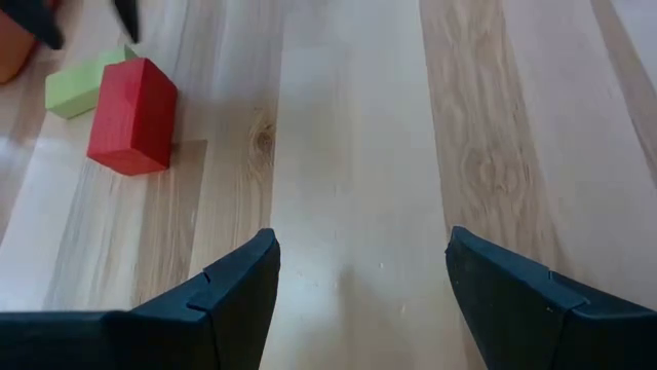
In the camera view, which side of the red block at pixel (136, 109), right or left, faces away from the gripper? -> left
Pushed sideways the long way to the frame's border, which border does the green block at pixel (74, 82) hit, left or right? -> right
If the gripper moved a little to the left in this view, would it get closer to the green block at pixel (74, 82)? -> yes
